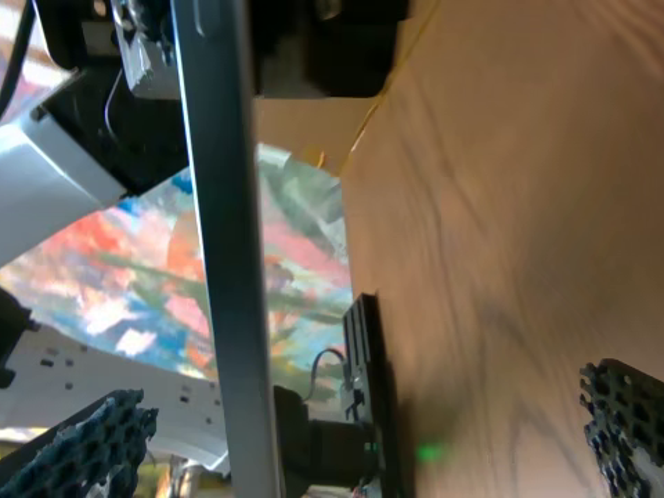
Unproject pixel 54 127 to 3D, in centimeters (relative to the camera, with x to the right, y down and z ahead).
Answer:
(-12.0, -5.2, 19.7)

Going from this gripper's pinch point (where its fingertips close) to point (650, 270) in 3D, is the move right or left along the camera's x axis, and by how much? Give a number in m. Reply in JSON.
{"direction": "right", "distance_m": 0.195}

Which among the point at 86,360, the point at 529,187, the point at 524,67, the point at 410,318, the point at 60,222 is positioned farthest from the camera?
the point at 410,318

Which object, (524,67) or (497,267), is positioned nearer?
(497,267)

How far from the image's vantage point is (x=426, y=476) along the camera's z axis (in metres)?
0.41

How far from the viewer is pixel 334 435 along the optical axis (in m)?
0.45

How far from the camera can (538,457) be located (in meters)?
0.31

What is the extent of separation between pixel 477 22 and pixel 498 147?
0.663 feet

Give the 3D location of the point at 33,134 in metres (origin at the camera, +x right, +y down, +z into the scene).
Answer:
(-0.129, -0.050, 0.198)

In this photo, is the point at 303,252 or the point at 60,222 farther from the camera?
the point at 303,252

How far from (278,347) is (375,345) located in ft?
2.87

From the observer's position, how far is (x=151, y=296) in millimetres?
1184

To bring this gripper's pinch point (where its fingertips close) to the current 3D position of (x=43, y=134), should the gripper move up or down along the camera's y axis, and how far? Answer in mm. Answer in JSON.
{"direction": "up", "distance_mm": 84}

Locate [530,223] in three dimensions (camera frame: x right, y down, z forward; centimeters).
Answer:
(16.9, -2.2, 37.5)

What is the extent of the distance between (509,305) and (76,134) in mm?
329

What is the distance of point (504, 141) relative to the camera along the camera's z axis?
0.43m

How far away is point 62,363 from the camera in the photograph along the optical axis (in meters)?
0.33

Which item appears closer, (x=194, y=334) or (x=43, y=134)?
(x=43, y=134)

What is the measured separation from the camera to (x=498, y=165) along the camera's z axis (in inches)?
17.10

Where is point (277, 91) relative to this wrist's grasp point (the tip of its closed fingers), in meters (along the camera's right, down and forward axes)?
(-0.018, -0.078, 0.029)

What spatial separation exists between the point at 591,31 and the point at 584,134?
9.7 centimetres

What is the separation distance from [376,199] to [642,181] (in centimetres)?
42.3

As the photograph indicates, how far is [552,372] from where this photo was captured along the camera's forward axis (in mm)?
317

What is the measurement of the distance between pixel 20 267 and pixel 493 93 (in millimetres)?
1114

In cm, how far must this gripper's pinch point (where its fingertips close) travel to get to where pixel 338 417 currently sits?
44.9

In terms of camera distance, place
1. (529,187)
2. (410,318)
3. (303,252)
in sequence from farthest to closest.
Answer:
(303,252) → (410,318) → (529,187)

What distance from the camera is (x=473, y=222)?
449 mm
